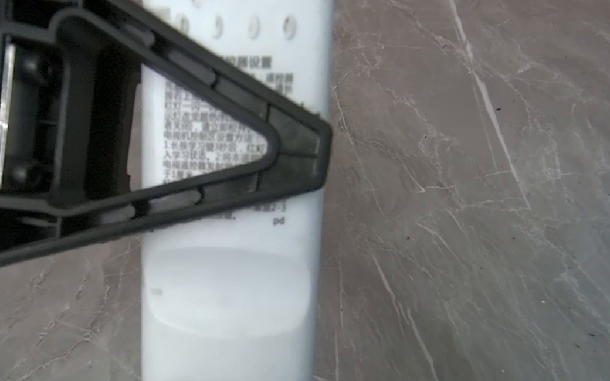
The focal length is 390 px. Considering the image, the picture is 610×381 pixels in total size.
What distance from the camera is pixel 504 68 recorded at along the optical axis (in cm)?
39.6

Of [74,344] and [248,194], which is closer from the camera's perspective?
[248,194]

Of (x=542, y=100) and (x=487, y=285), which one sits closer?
(x=487, y=285)

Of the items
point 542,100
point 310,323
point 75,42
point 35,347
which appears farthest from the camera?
point 542,100

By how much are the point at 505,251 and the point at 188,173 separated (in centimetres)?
26.6

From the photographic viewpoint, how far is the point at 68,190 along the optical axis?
0.285 feet

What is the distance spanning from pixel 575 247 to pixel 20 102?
33.3 centimetres

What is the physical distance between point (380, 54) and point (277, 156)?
1.140 ft

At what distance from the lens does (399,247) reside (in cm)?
30.4

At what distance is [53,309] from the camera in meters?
0.276

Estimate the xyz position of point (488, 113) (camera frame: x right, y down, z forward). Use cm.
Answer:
(14.6, -5.9, 36.9)

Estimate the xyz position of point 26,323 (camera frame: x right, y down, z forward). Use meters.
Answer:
(-0.219, 0.098, 0.269)

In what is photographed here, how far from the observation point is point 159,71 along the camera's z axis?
0.297ft

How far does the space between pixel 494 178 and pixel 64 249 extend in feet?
1.045

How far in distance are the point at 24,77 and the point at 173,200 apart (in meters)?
0.041

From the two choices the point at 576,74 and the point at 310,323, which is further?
the point at 576,74

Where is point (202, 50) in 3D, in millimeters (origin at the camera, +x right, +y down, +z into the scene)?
(-24, -30, 88)

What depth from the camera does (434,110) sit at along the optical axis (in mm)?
372

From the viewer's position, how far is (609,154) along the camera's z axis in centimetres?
34.4

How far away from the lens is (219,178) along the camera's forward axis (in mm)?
91

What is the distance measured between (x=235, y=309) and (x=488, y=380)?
21.8cm

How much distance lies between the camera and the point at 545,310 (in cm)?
28.1

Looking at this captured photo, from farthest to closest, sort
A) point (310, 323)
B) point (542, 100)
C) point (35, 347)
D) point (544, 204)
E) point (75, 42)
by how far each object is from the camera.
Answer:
point (542, 100)
point (544, 204)
point (35, 347)
point (310, 323)
point (75, 42)
